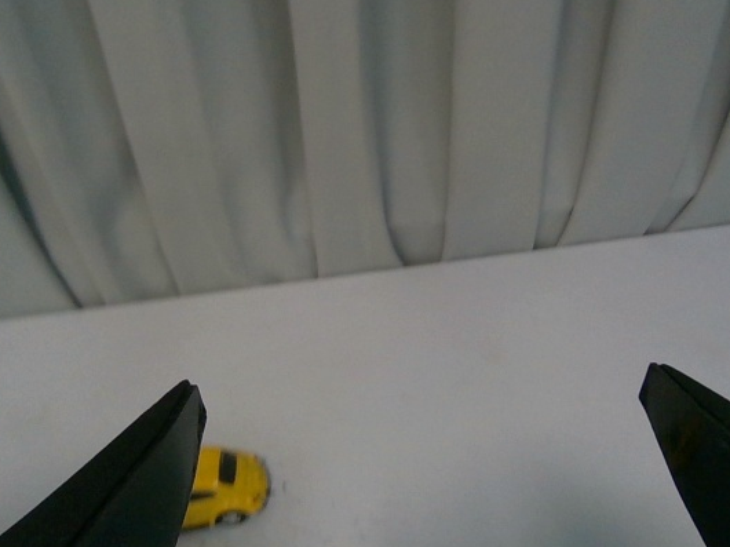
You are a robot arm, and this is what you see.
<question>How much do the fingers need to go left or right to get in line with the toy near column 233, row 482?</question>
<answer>8.5 centimetres to the left</answer>
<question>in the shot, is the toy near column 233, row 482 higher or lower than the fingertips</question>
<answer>Lower</answer>
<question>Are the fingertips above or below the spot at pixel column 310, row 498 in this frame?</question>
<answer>Above</answer>
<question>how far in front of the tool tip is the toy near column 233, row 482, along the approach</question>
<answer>Approximately 15.2 centimetres</answer>
